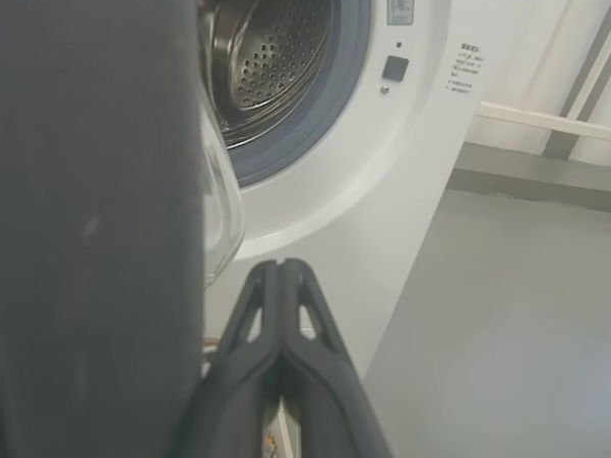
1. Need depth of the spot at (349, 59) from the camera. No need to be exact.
18 inches from the camera.
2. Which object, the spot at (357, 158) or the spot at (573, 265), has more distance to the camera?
I'd go with the spot at (573, 265).
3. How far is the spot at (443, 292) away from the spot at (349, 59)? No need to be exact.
Around 25 inches, point to point.
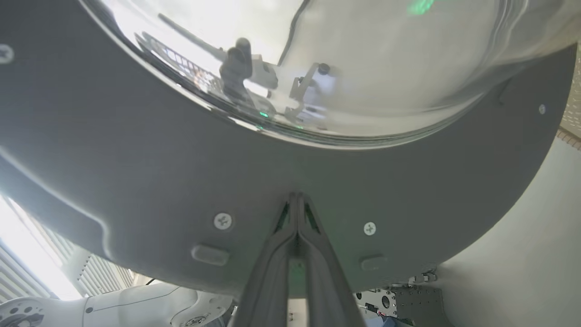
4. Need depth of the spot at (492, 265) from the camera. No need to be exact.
16 inches from the camera.
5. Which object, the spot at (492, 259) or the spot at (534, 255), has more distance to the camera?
I'd go with the spot at (492, 259).
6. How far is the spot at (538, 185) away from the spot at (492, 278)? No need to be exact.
Around 8 inches, point to point.
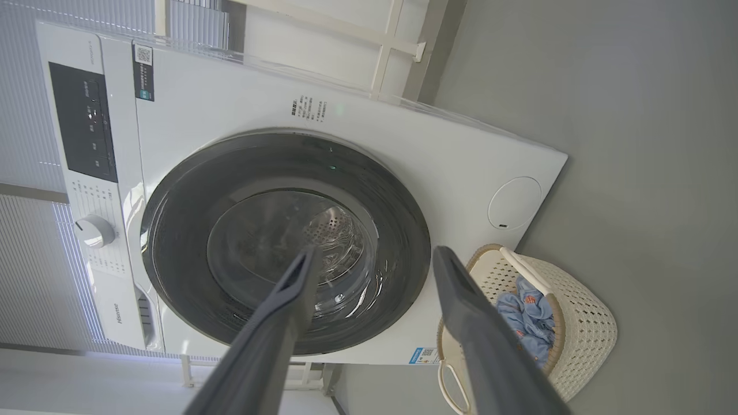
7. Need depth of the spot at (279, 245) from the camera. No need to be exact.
21 inches from the camera.
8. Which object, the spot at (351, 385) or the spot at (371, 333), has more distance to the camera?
I'd go with the spot at (351, 385).
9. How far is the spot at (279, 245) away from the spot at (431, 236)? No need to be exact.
Around 11 inches, point to point.
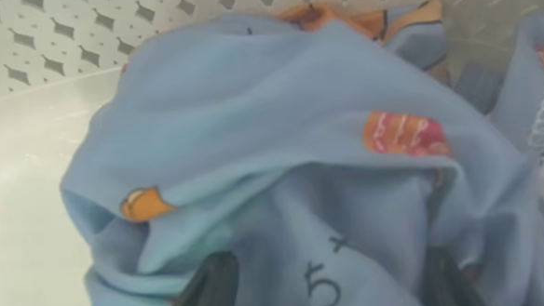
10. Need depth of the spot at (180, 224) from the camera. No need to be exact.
4 inches from the camera.
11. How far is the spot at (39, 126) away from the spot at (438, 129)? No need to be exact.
Around 5 inches, point to point.
